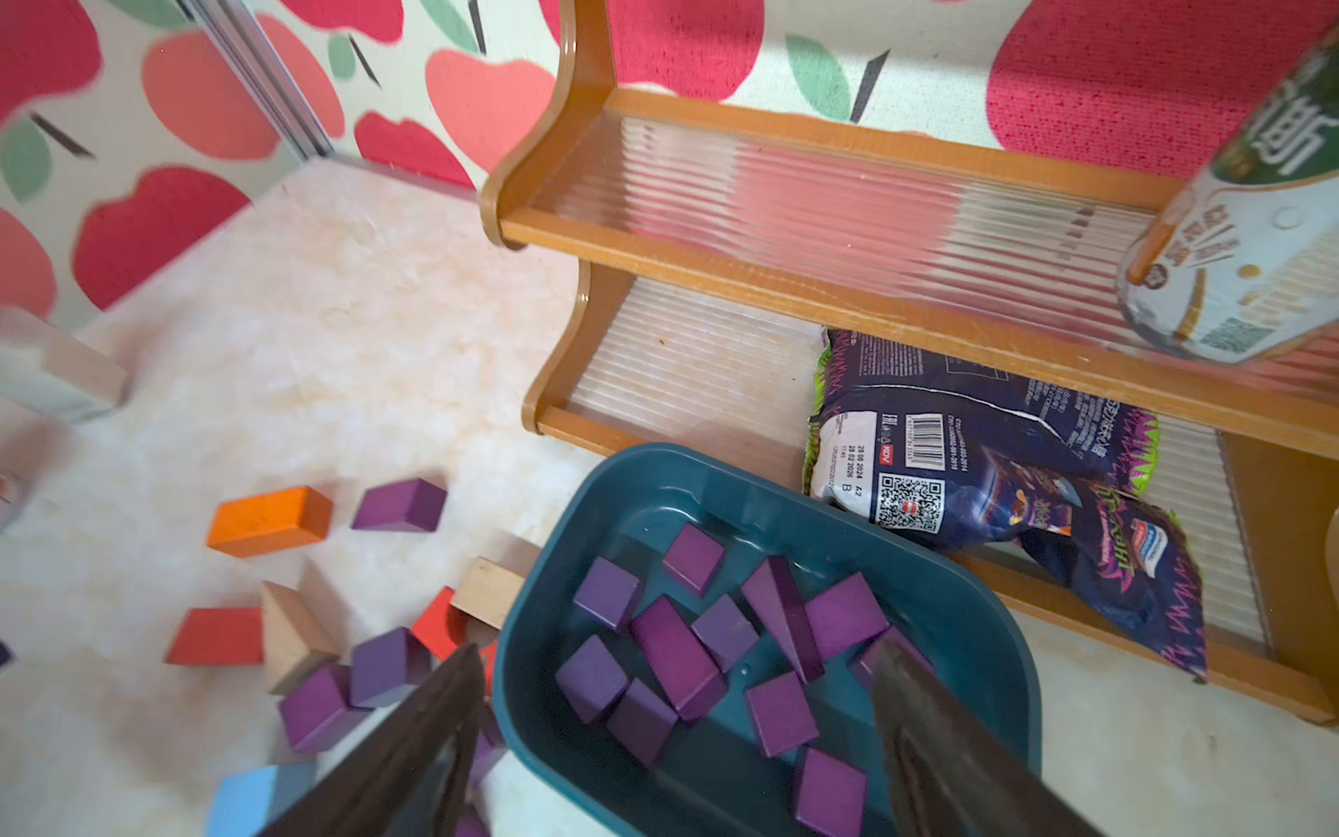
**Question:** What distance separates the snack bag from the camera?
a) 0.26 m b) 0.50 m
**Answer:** a)

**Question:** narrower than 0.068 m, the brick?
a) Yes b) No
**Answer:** a)

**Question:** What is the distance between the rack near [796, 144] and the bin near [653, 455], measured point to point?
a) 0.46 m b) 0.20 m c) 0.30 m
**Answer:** b)

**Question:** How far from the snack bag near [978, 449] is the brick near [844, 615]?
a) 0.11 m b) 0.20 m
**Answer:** a)

